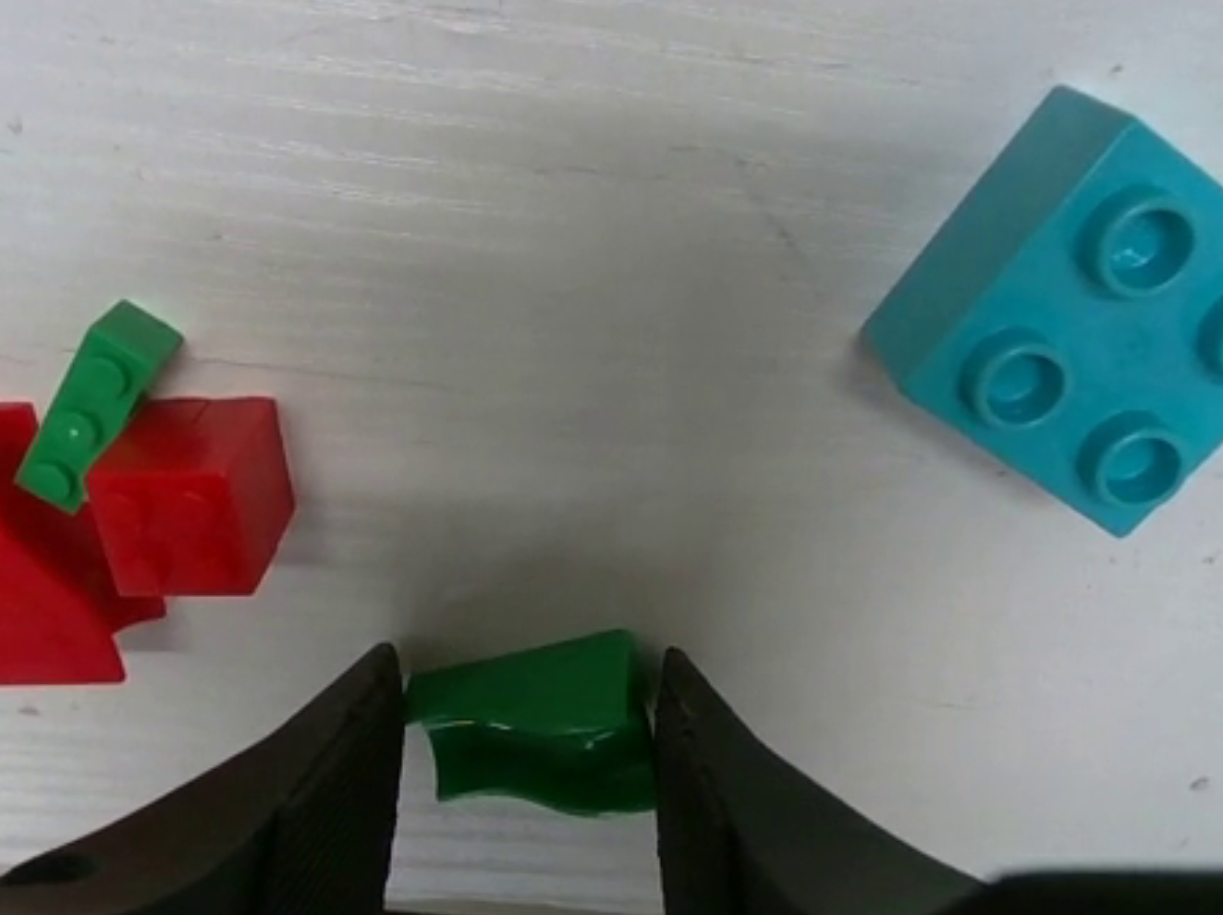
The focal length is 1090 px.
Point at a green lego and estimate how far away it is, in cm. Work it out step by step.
Position in the image: (128, 345)
Endpoints: (37, 494), (148, 315)
Apparent size = sqrt((148 - 37)**2 + (494 - 315)**2) = 211 px
True size ~ 2.5 cm
Distance = focal length * true size / apparent size = 1090 * 2.5 / 211 = 12.9 cm
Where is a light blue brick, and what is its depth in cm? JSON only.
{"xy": [1096, 317], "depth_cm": 10.4}
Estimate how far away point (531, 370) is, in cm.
12.8
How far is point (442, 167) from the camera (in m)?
0.12
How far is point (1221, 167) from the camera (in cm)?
11.4
